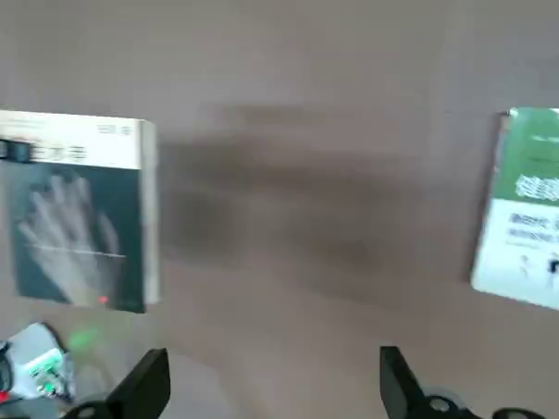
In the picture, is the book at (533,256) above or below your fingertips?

Above

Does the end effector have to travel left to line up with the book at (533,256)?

No

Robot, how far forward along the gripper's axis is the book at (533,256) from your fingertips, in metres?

0.297

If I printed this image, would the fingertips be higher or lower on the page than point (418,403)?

Higher

